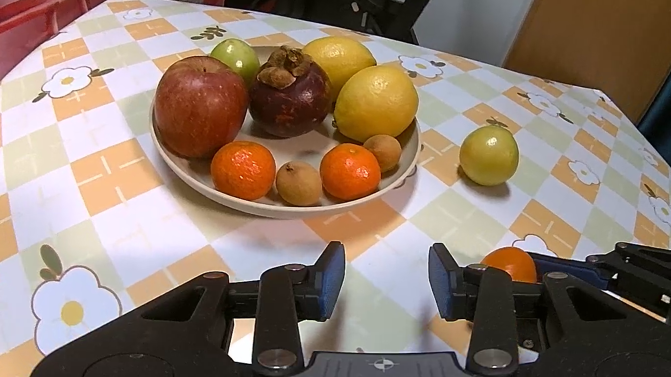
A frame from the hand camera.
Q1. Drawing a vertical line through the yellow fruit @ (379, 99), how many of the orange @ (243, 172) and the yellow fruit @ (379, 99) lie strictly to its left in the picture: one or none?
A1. one

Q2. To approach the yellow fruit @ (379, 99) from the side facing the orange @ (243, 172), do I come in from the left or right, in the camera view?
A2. left

